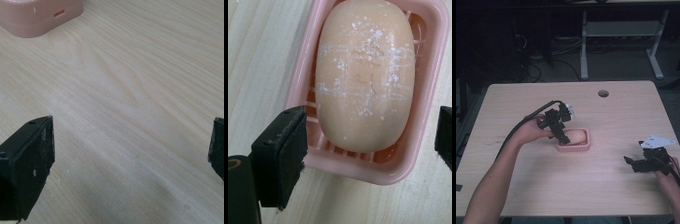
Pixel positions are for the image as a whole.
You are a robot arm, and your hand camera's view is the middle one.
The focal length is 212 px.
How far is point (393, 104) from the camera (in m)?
0.115
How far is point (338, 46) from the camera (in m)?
0.115
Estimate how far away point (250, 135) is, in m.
0.156
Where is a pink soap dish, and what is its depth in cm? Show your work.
Position in the image: (436, 49)
Opposite edges: (296, 61), (433, 95)
Size in the image = √((433 − 296)² + (95 − 61)²) = 141 px
Physical size ≈ 8.4 cm
Depth = focal length × physical size ÷ size in the image = 212 × 8.4 ÷ 141 = 12.6 cm
